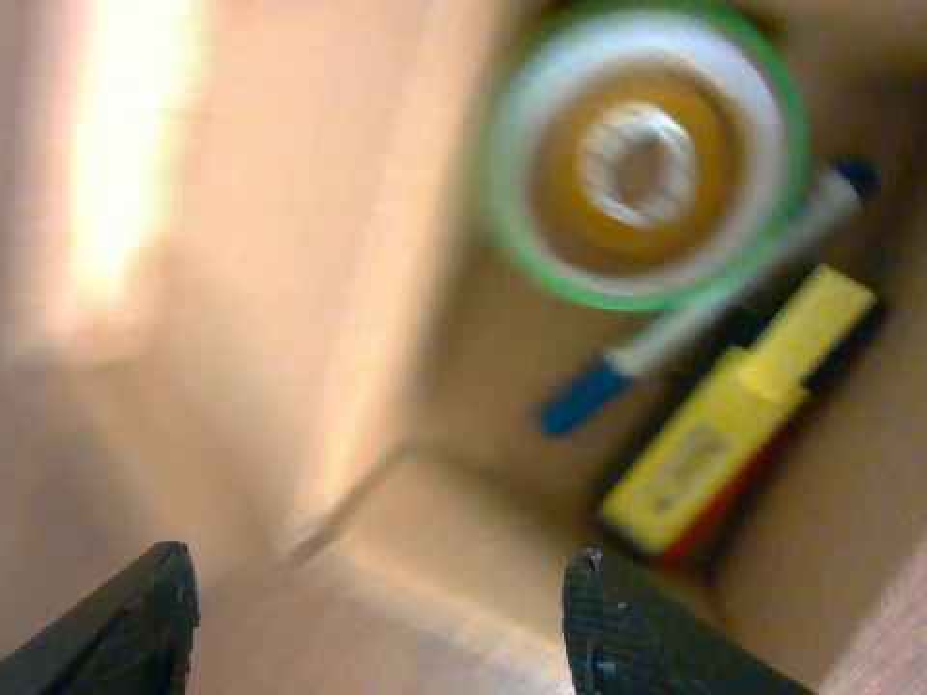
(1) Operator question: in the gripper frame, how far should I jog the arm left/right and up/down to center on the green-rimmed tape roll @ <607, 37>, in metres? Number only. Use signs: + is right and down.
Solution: +0.068, -0.074
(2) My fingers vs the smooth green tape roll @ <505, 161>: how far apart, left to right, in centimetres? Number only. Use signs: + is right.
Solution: +3.8
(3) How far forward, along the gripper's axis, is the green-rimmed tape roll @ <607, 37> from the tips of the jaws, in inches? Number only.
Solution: 5.7
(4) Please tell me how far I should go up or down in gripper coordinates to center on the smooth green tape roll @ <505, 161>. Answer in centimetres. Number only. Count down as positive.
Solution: -3.8
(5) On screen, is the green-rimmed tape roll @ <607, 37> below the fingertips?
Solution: no
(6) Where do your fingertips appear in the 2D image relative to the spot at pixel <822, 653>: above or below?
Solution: above
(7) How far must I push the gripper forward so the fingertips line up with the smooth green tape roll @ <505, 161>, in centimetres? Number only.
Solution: 13.5
